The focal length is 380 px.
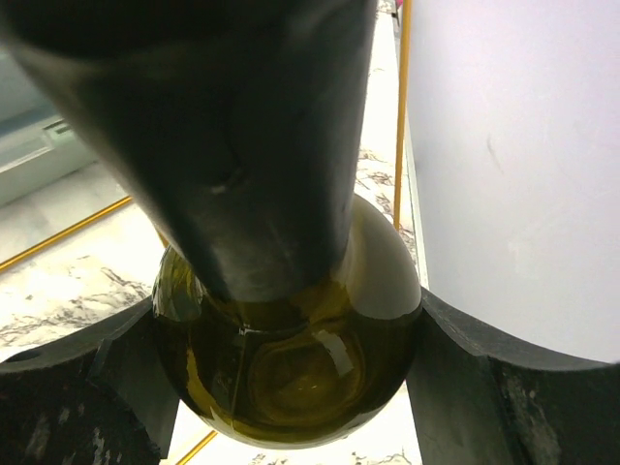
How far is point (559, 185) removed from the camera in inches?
12.44

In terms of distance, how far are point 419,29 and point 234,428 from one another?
52.2 cm

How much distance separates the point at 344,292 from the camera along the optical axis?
96 mm

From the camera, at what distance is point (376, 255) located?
0.341 ft

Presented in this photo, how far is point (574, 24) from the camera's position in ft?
1.01

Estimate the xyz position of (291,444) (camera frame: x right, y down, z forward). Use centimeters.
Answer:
(-0.6, 5.4, 9.7)

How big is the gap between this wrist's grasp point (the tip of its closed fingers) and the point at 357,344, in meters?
0.06

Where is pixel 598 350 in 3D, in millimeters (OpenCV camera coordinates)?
(216, 87, 284)

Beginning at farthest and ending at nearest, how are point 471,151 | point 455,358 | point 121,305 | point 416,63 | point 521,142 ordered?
point 416,63
point 471,151
point 521,142
point 121,305
point 455,358

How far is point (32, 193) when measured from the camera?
10.86 inches

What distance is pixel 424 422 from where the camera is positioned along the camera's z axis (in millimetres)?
110

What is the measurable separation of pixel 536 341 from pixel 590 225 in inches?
4.31

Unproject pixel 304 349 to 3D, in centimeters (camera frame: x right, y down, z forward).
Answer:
(-0.2, 2.8, 9.4)

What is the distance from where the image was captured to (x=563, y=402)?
48 mm

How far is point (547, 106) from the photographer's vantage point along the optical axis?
1.077ft

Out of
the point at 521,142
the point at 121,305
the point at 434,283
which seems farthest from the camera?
the point at 434,283

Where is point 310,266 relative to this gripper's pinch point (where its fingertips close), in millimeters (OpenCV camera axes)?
(5, -13, -70)

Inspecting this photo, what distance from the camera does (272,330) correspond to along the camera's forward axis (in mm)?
93

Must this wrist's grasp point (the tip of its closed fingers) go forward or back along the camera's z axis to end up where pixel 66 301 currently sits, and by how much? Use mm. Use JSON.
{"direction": "forward", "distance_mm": 122}

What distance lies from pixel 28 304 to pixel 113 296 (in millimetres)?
53

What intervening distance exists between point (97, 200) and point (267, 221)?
0.28 m

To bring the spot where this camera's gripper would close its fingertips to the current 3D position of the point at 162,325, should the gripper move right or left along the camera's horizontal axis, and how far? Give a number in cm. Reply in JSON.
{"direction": "left", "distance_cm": 3.5}

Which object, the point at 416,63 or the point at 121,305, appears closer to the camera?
the point at 121,305

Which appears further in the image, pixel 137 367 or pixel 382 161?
pixel 382 161

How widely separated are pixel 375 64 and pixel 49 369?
17.74 inches

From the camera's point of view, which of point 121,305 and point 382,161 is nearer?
point 121,305

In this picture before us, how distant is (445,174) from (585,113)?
0.15 meters
